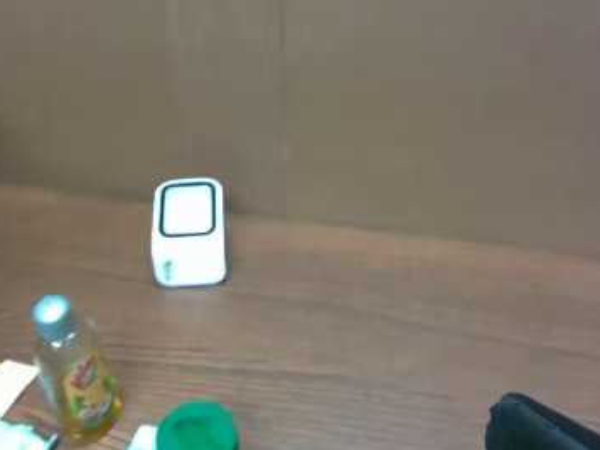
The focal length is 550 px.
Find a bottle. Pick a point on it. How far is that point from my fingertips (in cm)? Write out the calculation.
Where the fingertips would meet: at (226, 419), depth ≈ 9.5 cm
Bottle: at (73, 366), depth ≈ 47.4 cm
Forward = object depth − fingertip depth = 47.4 − 9.5 = 37.9 cm
Right of the fingertips ≈ -13.4 cm
Down from the fingertips ≈ 9.3 cm
Straight-line distance = √(forward² + right² + down²) = √(37.9² + (-13.4)² + 9.3²) = 41.3 cm
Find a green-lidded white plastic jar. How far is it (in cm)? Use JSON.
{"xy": [196, 430], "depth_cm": 44.3}
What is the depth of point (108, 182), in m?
0.87
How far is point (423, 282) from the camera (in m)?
0.67
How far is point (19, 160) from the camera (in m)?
0.92
